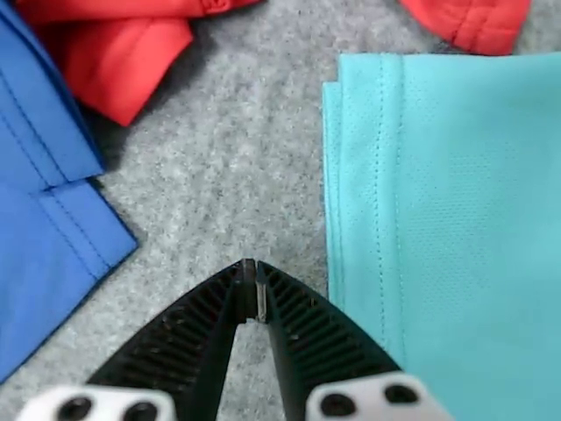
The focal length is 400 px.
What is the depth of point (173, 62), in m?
0.138
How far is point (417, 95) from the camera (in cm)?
12.8
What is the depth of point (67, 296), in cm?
13.6
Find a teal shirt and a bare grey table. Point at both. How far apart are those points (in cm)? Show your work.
Teal shirt: at (447, 246), depth ≈ 13.1 cm
Bare grey table: at (227, 175), depth ≈ 13.7 cm
Gap in the image plane ≈ 7.7 cm
Depth gap = 13.7 - 13.1 = 0.6 cm
Distance = √(gap in the image plane² + depth gap²) = √(7.7² + 0.6²) = 7.7 cm
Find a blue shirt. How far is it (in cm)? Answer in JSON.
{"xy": [44, 246], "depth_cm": 13.8}
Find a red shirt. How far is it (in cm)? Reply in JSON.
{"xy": [115, 60], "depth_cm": 12.4}
